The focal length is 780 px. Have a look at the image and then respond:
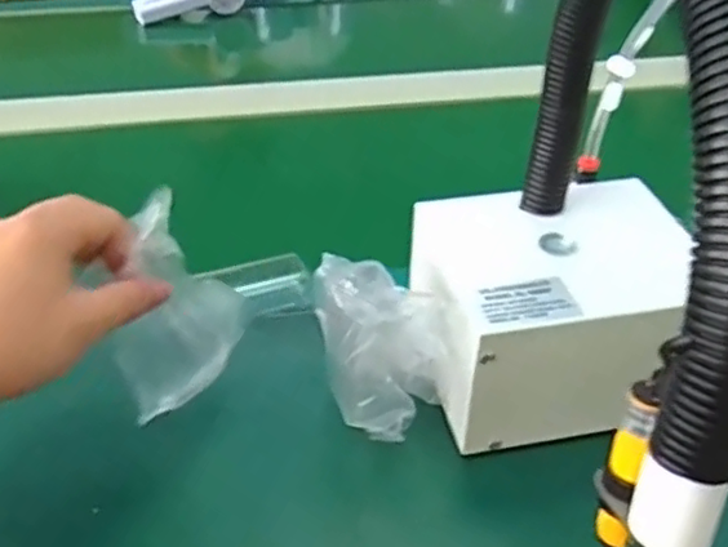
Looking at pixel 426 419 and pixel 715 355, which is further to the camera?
pixel 426 419

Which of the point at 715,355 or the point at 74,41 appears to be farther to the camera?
the point at 74,41

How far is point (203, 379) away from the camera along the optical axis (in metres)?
0.498

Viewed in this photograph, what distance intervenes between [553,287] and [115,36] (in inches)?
40.46

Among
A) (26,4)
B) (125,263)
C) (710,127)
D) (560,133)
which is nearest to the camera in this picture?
(710,127)

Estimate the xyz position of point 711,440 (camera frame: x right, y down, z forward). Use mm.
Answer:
(110, 53, 247)

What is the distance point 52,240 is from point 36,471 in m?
0.164

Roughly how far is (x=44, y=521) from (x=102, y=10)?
0.916 m

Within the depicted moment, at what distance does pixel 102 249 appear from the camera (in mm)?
418

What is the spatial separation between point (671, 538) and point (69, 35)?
47.48 inches

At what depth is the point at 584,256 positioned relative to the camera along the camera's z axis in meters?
0.465

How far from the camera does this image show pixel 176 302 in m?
0.486

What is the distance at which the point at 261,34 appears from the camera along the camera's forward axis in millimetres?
1197

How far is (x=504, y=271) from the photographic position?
455 millimetres

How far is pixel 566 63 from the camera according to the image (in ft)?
1.453

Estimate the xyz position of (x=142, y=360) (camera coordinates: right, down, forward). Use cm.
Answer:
(-13.7, 5.4, 48.1)

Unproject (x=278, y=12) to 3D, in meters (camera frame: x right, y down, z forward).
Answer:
(-0.131, -0.398, 1.184)

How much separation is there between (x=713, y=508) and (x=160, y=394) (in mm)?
335

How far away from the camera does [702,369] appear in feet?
0.791

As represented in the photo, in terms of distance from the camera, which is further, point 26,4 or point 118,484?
point 26,4

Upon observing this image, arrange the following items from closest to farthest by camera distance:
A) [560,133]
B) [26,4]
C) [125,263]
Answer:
[125,263] → [560,133] → [26,4]

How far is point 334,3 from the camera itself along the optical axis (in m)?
1.164

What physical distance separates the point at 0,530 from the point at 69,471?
4.8 centimetres
